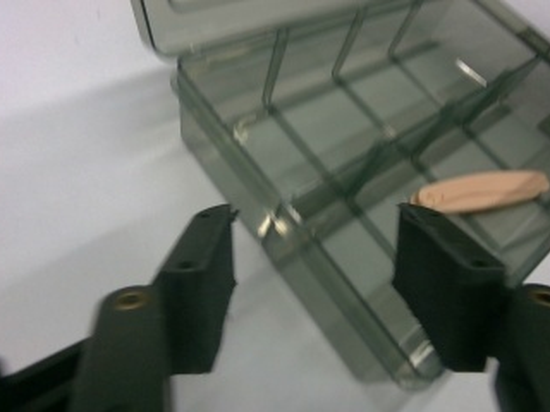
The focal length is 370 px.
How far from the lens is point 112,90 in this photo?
17.0 cm

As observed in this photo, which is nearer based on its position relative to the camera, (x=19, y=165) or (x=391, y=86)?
(x=19, y=165)

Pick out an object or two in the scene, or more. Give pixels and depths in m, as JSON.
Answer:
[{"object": "box wall", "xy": [339, 297], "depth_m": 0.106}]

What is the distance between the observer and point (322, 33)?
0.556 ft

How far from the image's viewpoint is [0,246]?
0.422 feet

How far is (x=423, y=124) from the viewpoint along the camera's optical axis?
0.150 m

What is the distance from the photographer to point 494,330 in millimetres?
70

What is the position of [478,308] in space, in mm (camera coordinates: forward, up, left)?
(69, -19, -39)

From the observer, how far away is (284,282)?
145mm

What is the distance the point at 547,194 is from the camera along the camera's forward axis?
0.198 meters

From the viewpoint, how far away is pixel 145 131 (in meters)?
0.164

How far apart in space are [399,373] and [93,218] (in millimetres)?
117

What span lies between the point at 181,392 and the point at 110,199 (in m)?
0.075

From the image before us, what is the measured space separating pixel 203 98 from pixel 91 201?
0.196 feet

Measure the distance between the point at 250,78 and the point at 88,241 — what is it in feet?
0.308

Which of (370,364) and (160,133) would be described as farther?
(160,133)

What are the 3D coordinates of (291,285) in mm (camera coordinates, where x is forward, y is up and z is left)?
(144, -31, -6)

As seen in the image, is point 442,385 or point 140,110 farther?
point 140,110
